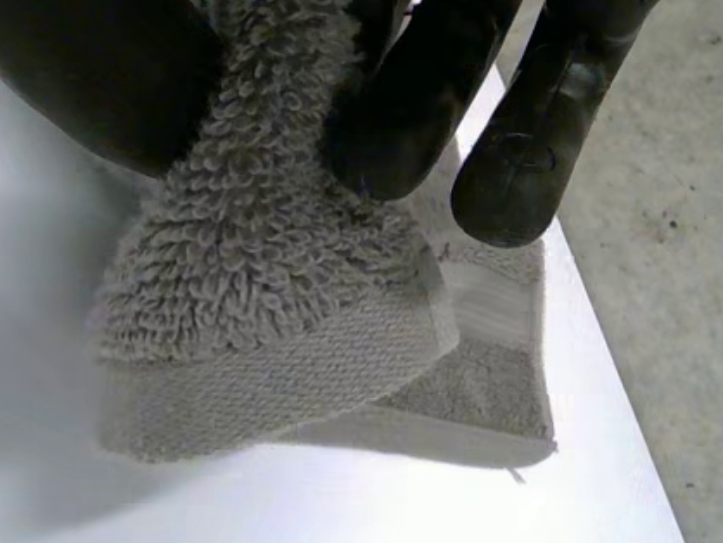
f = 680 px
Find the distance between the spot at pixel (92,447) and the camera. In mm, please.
It's 188 millimetres away.
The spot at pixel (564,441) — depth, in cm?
About 43.4 centimetres.
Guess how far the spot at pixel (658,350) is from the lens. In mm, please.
Maybe 542 millimetres.
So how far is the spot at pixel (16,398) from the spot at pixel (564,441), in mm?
Estimated: 344 millimetres.
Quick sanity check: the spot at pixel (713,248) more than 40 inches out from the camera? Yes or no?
no
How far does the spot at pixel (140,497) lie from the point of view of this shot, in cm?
Looks like 19.5 centimetres.
